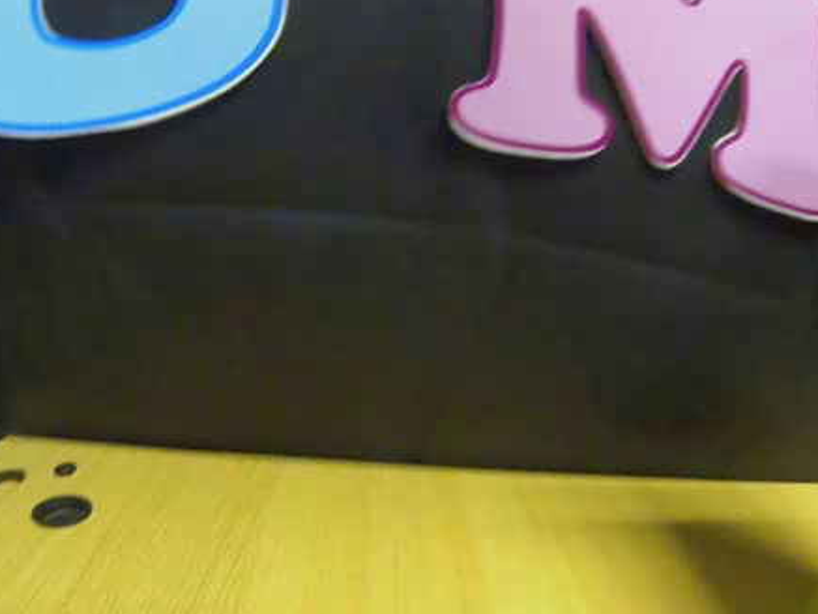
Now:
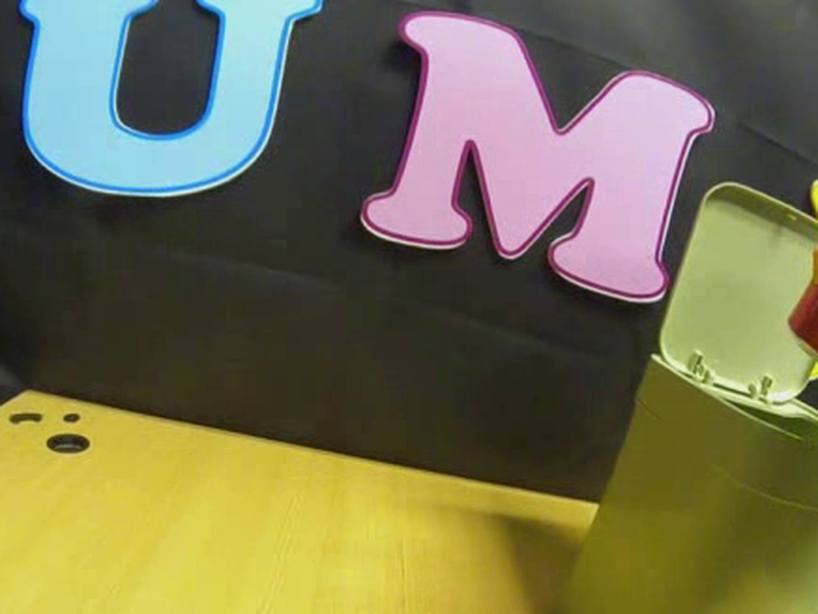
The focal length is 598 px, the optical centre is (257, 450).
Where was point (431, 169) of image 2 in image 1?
[539, 47]
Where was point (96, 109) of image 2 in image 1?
[15, 27]
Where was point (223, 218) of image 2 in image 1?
[234, 148]
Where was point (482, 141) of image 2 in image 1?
[598, 9]
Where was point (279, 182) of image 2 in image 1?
[313, 87]
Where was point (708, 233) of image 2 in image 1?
out of view
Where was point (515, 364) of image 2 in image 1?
[681, 320]
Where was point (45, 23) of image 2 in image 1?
out of view
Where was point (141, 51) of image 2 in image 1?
out of view
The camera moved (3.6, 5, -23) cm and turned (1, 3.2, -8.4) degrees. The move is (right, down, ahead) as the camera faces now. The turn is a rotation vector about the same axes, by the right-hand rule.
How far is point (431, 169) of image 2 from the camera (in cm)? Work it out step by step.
Same point in image 1: (539, 47)
Lens distortion: too large to triangulate
Estimated depth: about 53.3 cm
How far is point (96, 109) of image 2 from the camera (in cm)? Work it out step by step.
Same point in image 1: (15, 27)
Lens distortion: too large to triangulate
Estimated depth: about 53.2 cm
